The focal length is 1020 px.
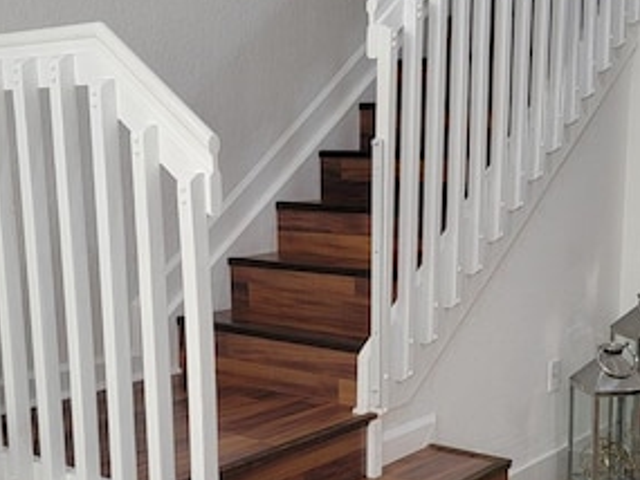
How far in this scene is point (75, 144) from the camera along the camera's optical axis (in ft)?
6.70

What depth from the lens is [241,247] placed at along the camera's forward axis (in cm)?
361

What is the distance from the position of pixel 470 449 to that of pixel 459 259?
650 millimetres

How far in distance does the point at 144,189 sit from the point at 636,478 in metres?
2.54

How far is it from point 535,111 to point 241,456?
170cm

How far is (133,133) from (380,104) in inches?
38.2

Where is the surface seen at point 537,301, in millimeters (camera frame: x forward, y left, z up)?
(3666, -784, -224)

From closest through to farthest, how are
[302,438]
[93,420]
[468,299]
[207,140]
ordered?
1. [207,140]
2. [93,420]
3. [302,438]
4. [468,299]

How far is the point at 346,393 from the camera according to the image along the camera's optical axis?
289 cm

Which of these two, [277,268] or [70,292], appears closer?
[70,292]

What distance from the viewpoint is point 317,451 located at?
2.65 m

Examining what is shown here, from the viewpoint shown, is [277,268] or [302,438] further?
[277,268]

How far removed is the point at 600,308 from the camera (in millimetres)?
4105

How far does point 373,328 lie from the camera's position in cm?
282

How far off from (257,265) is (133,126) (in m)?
1.55

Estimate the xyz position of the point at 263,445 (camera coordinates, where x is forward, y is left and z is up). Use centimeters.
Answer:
(254, 14, -52)

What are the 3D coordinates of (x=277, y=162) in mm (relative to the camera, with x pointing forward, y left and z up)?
(3759, 155, 278)

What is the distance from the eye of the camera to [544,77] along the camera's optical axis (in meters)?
3.51

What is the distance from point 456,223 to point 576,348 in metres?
1.10

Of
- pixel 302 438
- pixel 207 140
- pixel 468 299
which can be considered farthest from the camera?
pixel 468 299

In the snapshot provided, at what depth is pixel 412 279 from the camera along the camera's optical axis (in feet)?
9.60

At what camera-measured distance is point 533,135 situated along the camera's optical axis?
11.5 ft

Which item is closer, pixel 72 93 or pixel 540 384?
pixel 72 93
